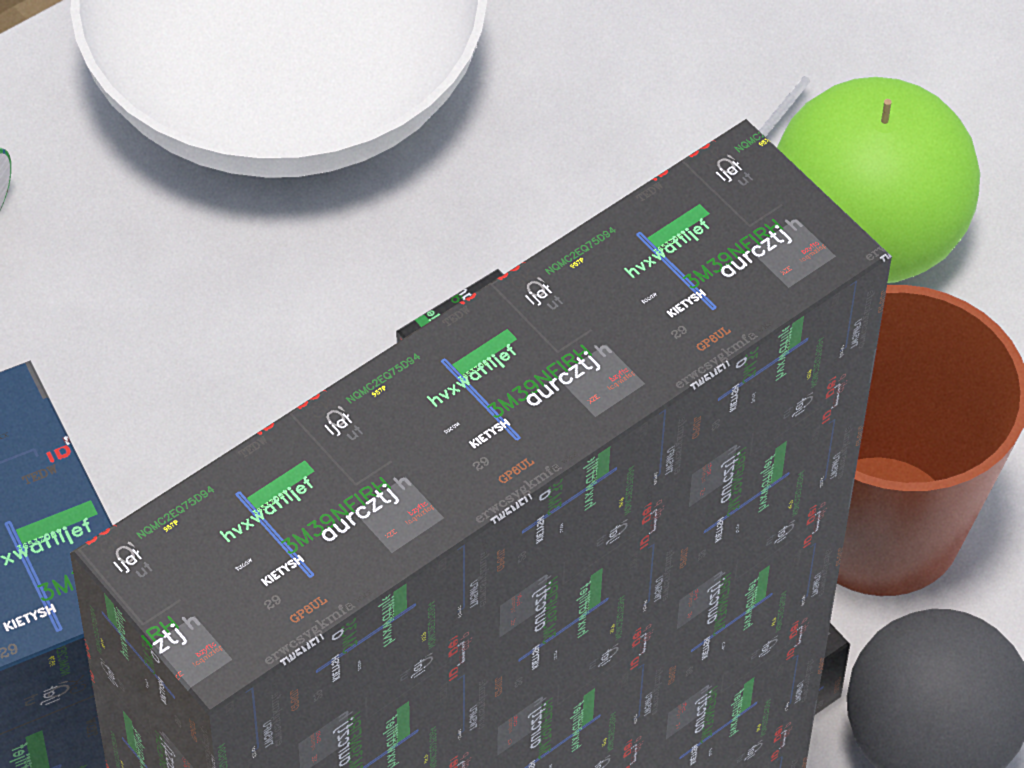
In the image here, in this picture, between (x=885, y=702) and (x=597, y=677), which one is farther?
(x=885, y=702)

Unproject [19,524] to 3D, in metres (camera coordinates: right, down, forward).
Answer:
(-0.136, 0.039, 0.994)

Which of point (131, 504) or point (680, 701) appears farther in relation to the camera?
point (131, 504)

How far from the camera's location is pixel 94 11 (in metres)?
1.252

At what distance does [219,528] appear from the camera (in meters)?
0.811

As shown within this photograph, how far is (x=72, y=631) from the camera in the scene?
975 mm

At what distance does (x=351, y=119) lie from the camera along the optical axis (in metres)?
1.260

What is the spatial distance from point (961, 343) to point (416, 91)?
23.2cm

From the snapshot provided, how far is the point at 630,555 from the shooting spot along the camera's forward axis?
2.873ft

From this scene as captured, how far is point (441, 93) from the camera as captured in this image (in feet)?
3.989

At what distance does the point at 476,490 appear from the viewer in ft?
2.681

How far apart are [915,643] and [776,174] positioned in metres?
0.259

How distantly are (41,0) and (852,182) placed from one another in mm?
1429

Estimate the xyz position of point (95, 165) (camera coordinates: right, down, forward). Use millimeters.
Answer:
(-145, -76, 1253)

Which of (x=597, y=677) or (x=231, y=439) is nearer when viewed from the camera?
(x=597, y=677)

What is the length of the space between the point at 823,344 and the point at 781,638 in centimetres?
14.1

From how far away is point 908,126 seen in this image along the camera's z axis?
3.889 ft
